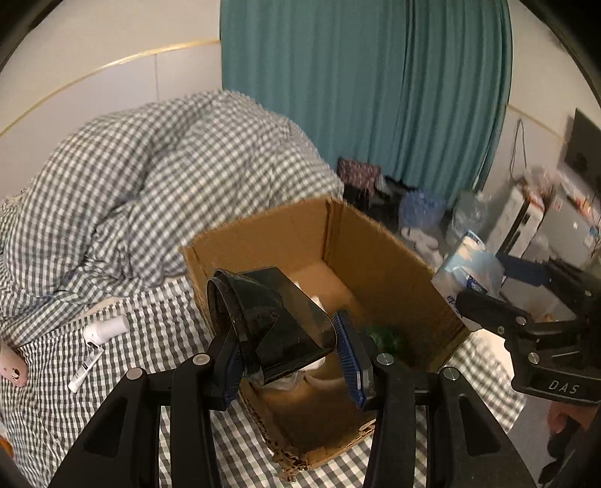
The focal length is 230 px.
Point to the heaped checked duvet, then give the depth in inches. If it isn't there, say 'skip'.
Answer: (169,180), 14 inches
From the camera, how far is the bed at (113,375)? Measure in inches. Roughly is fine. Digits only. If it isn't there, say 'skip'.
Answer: 10
